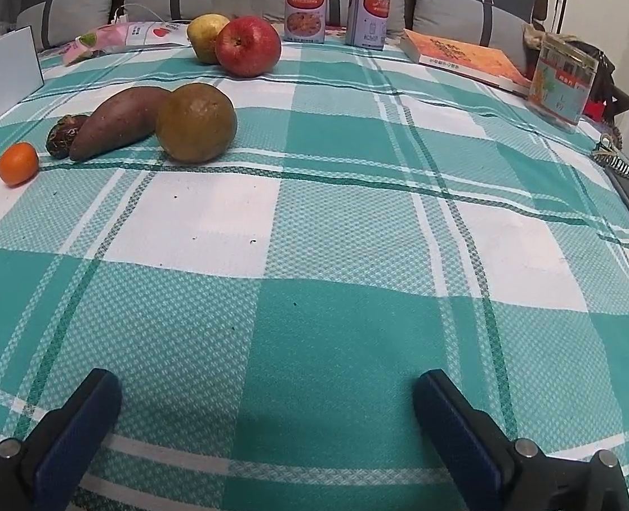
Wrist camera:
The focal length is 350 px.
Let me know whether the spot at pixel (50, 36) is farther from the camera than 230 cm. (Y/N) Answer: N
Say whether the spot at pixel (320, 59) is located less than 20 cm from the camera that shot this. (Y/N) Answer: N
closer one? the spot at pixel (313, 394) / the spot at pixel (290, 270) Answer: the spot at pixel (313, 394)
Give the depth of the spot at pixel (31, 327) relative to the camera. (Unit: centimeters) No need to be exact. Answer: around 11 cm
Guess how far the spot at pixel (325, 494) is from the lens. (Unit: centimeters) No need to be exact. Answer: around 8 cm
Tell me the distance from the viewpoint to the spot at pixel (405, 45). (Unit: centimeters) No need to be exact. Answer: around 50 cm
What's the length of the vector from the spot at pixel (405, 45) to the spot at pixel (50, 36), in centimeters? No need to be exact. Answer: around 145 cm
